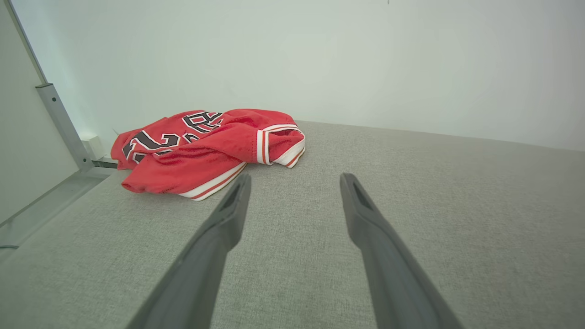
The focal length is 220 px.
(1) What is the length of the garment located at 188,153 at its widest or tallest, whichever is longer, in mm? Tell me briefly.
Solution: At its longest, the garment located at 188,153 measures roughly 260mm.
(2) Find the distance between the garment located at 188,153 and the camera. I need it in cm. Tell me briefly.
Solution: The garment located at 188,153 has a depth from the camera of 25.9cm.
